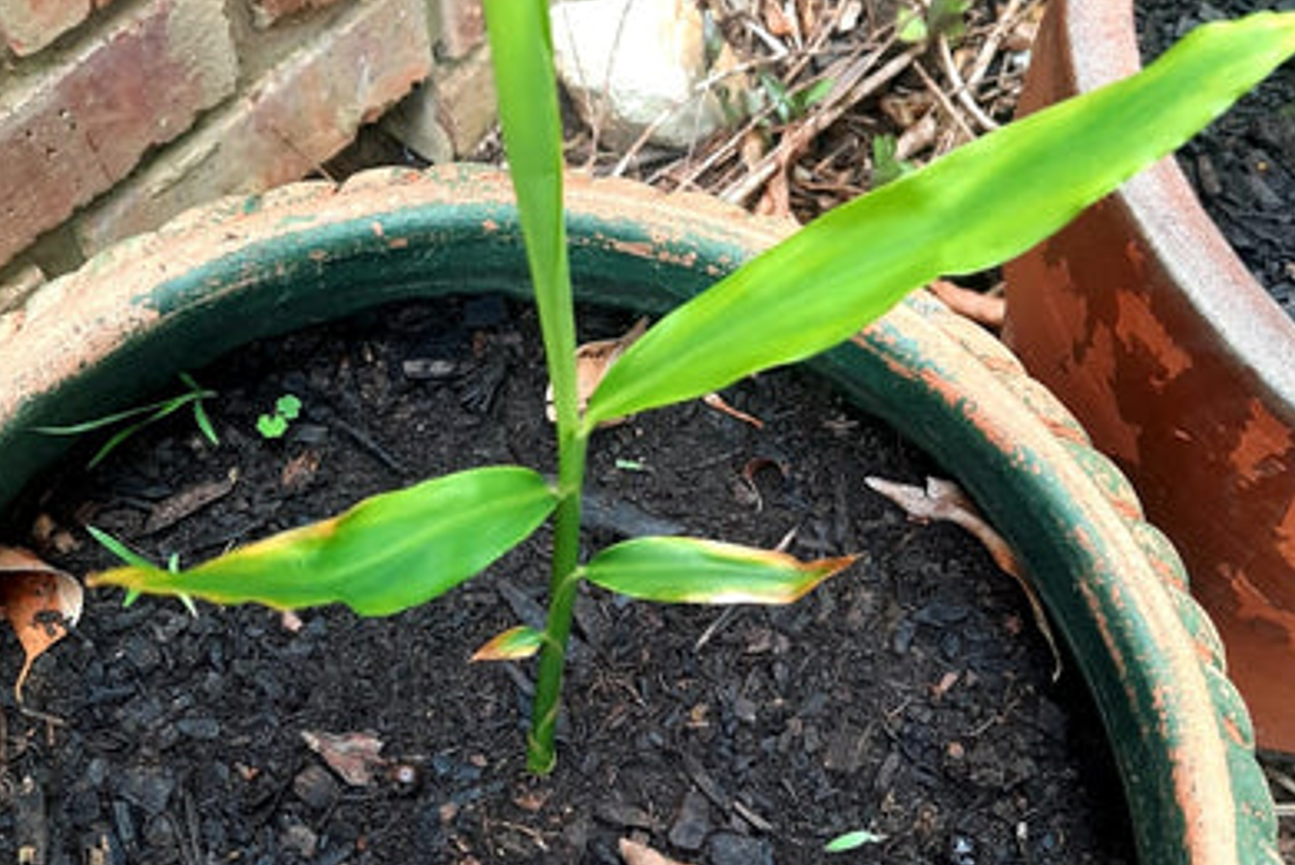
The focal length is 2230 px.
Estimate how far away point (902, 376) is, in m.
0.688
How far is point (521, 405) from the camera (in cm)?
74.3
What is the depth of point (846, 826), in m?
0.668
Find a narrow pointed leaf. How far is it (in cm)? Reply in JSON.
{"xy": [945, 220], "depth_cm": 48.7}
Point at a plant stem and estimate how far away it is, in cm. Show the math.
Position in the image: (558, 591)
Edges: (541, 770), (574, 376)
Size in pixels = √((574 - 541)² + (770 - 376)²) = 395 px
Real size ≈ 9.7 cm
Depth = focal length × real size / size in pixels = 2230 × 9.7 / 395 = 54.8 cm
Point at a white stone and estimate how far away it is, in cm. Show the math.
Position in the image: (637, 67)
Edges: (577, 1), (703, 137)
Size in pixels = √((703 - 577)² + (137 - 1)²) = 185 px
Real size ≈ 8.2 cm
Depth = focal length × real size / size in pixels = 2230 × 8.2 / 185 = 98.8 cm
